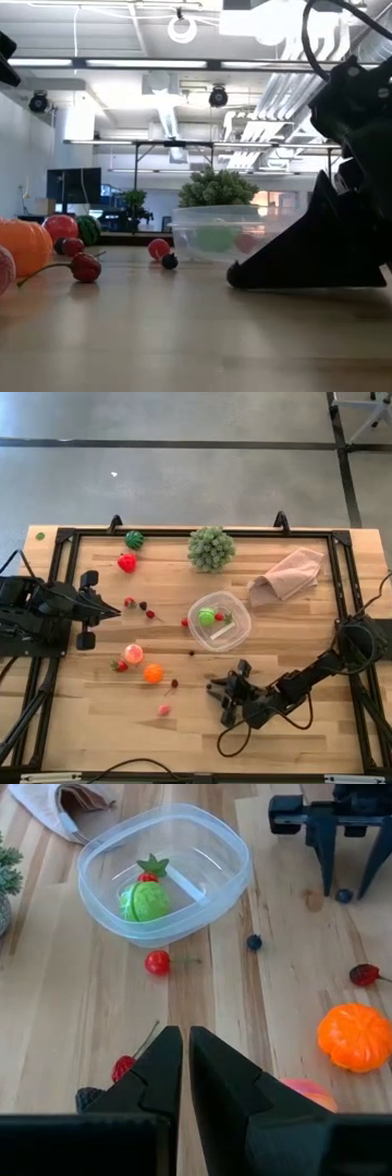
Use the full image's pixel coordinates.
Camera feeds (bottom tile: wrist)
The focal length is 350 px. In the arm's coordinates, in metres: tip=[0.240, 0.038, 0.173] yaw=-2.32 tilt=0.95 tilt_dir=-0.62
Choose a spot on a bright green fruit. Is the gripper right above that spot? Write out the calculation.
Bright green fruit: pixel (140, 902)
Where the gripper would land: (218, 1147)
Gap right in the image ≈ -0.055 m
Gap up in the image ≈ 0.222 m
Image right, in the arm's axes = (cos(yaw), sin(yaw)) = (cos(-2.32), sin(-2.32)) = (-0.681, -0.732)
Image up, in the arm's axes = (-sin(yaw), cos(yaw)) = (0.732, -0.681)
Move = gap right × image right + gap up × image up = -0.055 × (-0.681, -0.732) + 0.222 × (0.732, -0.681) = (0.200, -0.111) m
Target = tip + move = (0.240, 0.038) + (0.200, -0.111) = (0.440, -0.073) m
Length of the move = √(0.200² + (-0.111)²) = 0.229 m
Lined up (within 0.02 m)? 0.229 ≥ 0.02, so no
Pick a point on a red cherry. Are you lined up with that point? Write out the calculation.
Red cherry: pixel (156, 963)
Where the gripper would land: (218, 1147)
Gap right in the image ≈ -0.044 m
Gap up in the image ≈ 0.164 m
Image right, in the arm's axes = (cos(yaw), sin(yaw)) = (cos(-2.32), sin(-2.32)) = (-0.681, -0.732)
Image up, in the arm's axes = (-sin(yaw), cos(yaw)) = (0.732, -0.681)
Move = gap right × image right + gap up × image up = -0.044 × (-0.681, -0.732) + 0.164 × (0.732, -0.681) = (0.150, -0.079) m
Target = tip + move = (0.240, 0.038) + (0.150, -0.079) = (0.390, -0.041) m
Length of the move = √(0.150² + (-0.079)²) = 0.170 m
Lined up (within 0.02 m)? 0.170 ≥ 0.02, so no
